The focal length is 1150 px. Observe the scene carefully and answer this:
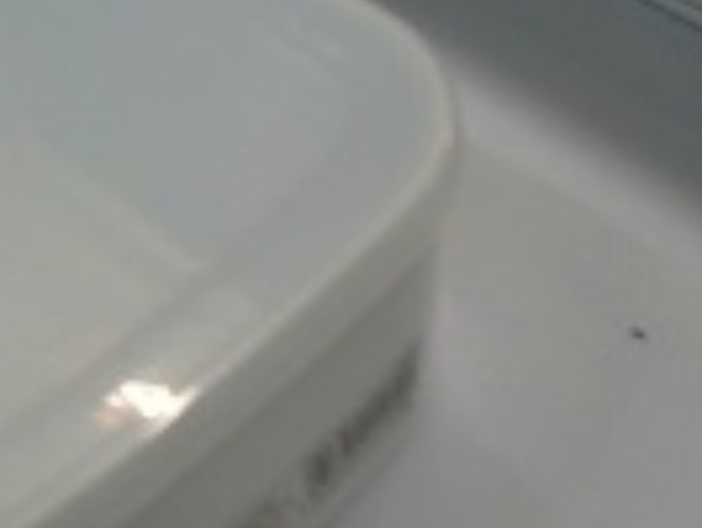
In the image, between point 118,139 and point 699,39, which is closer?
point 118,139

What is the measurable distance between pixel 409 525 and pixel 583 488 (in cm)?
2.9

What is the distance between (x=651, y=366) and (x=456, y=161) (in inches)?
2.87

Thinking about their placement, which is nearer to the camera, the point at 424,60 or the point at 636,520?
the point at 424,60

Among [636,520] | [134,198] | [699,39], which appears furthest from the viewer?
[699,39]

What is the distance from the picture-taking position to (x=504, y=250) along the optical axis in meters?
0.220

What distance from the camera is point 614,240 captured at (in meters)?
0.220

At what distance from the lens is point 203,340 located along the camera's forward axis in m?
0.129

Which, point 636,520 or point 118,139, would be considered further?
point 636,520

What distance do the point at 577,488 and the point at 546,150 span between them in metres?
0.078

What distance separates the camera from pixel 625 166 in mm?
232

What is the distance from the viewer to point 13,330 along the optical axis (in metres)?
0.132

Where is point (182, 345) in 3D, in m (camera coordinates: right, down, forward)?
(-0.019, 0.009, 0.128)

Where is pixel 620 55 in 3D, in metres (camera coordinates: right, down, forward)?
(0.056, -0.043, 0.253)

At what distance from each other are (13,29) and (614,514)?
0.117 m

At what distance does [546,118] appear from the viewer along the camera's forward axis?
0.796 feet

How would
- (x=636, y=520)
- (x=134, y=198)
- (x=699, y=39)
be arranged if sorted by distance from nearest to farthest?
(x=134, y=198)
(x=636, y=520)
(x=699, y=39)

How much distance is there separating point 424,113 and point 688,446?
3.10 inches

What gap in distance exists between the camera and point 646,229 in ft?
0.725

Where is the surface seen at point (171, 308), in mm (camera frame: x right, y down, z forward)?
(-21, 5, 131)

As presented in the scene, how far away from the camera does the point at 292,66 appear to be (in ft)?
0.514

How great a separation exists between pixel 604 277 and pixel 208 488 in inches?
4.03

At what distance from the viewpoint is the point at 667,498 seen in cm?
18.3
